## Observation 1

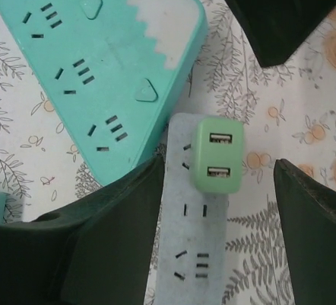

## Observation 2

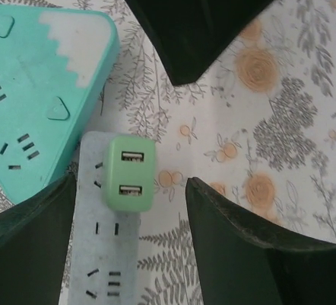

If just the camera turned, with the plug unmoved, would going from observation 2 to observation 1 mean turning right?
no

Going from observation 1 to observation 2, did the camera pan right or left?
right

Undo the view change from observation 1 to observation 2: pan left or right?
left

